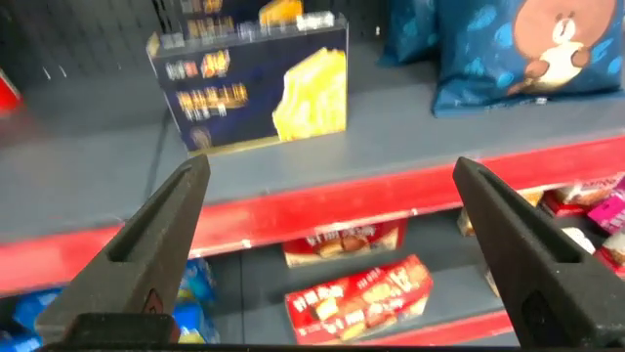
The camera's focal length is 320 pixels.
Lengthwise, the dark blue cracker box at <252, 82> comes in at around 16.5 cm.
The distance from the camera to the red shelf lip at <274, 218> is 29.3 cm.
The red shelf lip at <274, 218> lies at a distance from the dark blue cracker box at <252, 82> of about 12.5 cm.
From the image, the width of the dark blue cracker box at <252, 82> is estimated at 11.1 cm.
